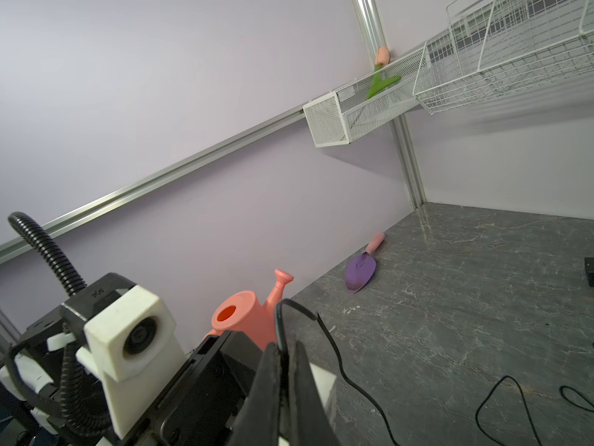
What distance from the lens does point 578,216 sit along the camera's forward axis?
51.0 cm

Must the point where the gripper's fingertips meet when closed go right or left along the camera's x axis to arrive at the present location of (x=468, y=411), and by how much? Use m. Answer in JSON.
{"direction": "right", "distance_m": 0.207}

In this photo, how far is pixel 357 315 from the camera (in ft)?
1.669

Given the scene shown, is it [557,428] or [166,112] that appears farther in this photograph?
[166,112]

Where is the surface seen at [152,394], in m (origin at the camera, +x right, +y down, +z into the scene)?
(-0.091, 0.100, 0.155)

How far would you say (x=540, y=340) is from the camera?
0.347 m

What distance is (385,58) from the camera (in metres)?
0.659

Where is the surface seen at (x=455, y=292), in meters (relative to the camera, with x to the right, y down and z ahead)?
(0.277, 0.114, 0.464)

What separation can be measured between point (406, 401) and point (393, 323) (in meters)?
0.130

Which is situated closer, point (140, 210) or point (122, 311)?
point (122, 311)

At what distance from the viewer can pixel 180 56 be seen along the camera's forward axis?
0.505 meters

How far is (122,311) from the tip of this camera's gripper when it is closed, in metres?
0.086

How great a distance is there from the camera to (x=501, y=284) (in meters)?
0.440

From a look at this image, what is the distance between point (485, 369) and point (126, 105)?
72.2cm

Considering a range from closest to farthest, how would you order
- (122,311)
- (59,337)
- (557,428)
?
(122,311) → (59,337) → (557,428)

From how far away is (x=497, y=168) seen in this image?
23.72 inches

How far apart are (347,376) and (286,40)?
67.4cm

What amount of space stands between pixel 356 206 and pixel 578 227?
1.403 ft

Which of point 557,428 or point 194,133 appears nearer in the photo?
point 557,428

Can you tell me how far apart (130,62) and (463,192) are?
2.760 ft

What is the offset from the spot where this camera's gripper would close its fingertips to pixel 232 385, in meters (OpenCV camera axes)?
(-0.042, 0.064, 0.090)

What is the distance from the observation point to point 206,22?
51.6 cm

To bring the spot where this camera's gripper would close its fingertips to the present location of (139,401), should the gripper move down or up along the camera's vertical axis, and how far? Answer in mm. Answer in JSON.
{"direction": "down", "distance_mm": 53}

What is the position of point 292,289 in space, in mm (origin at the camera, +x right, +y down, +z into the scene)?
(-14, 168, 688)

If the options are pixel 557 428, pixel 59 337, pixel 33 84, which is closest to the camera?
pixel 59 337

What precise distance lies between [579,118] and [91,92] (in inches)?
35.05

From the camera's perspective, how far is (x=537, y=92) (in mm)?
488
